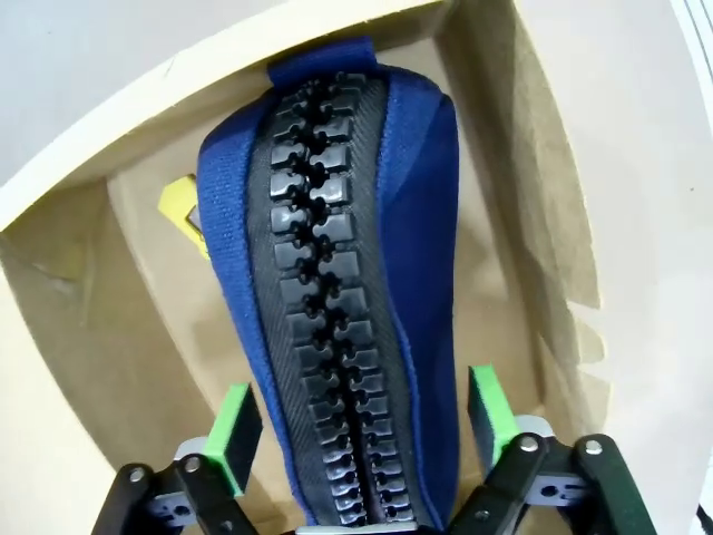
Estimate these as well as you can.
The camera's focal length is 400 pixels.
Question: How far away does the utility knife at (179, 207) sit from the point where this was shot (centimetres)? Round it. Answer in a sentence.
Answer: The depth is 18 centimeters.

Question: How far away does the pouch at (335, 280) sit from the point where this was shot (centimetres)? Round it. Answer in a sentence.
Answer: The depth is 9 centimeters.

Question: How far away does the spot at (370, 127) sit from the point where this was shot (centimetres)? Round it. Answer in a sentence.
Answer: The depth is 9 centimeters.

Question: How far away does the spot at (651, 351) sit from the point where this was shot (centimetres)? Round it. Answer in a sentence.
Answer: The depth is 20 centimeters.

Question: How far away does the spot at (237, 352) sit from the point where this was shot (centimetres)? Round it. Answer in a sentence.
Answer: The depth is 20 centimeters.

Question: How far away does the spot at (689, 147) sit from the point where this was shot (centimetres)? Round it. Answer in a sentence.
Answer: The depth is 17 centimeters.

